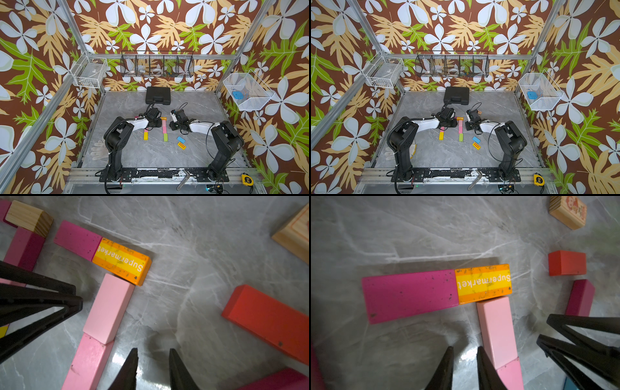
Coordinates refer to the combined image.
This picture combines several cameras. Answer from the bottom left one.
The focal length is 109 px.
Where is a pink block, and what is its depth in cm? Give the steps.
Pixel: (89, 362)
Edge pixels: (73, 359), (102, 371)
Size in the image = √((102 − 73)² + (371 − 359)²) = 31 px
True size ≈ 3.1 cm
Depth = focal length × true size ÷ size in the image = 109 × 3.1 ÷ 31 = 10.9 cm
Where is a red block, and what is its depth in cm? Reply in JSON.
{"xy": [267, 320], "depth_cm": 8.3}
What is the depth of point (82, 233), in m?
0.122
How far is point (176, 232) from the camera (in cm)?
11.8
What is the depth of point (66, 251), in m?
0.142
